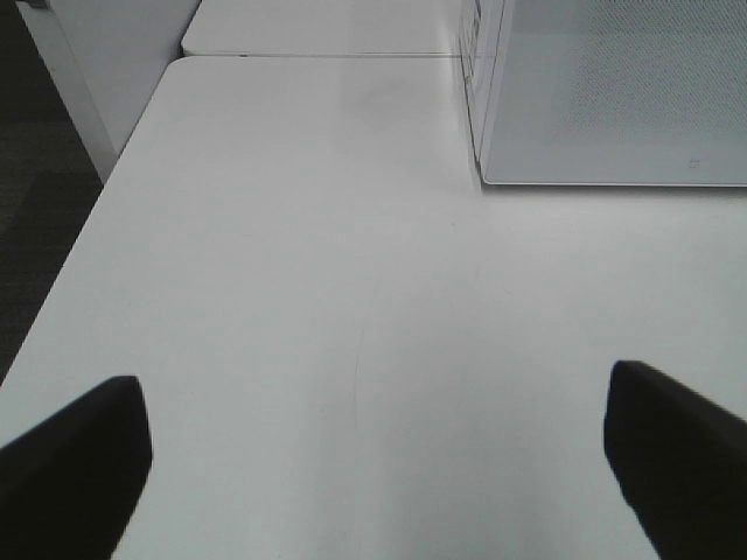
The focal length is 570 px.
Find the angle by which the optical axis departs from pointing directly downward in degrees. 40 degrees
